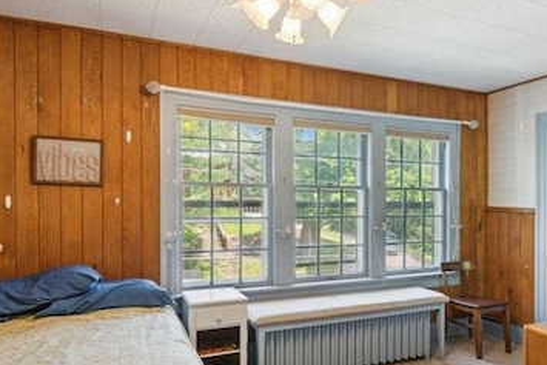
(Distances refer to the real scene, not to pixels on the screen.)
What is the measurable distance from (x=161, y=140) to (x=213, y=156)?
45 centimetres

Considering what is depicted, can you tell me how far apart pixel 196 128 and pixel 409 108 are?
2.13 metres

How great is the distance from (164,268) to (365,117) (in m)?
2.25

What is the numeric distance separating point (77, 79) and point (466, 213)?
3818 millimetres

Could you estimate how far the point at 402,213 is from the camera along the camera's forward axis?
408 cm

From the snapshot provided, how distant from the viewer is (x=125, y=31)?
9.74 feet

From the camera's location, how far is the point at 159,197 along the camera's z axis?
3111 millimetres

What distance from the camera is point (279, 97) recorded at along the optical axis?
3515mm

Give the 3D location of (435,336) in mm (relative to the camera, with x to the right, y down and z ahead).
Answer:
(1539, 1467, 3820)

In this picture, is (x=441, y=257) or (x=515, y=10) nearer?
(x=515, y=10)

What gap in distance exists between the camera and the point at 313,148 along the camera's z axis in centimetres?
374

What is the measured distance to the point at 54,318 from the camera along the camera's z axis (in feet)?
7.65

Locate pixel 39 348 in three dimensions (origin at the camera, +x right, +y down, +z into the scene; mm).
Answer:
(-1073, 767, 1895)

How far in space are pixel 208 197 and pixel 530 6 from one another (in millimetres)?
2546

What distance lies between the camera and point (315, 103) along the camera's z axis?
3637mm

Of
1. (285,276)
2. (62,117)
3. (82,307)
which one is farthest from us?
(285,276)

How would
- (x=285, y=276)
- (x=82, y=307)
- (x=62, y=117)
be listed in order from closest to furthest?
(x=82, y=307) < (x=62, y=117) < (x=285, y=276)

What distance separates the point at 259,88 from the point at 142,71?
0.93 m

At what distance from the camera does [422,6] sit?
2.46 m

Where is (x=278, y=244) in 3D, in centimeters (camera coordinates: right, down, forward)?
(4, 53, 351)

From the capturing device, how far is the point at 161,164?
3118mm

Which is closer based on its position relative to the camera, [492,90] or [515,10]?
[515,10]

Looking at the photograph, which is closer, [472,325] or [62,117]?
[62,117]
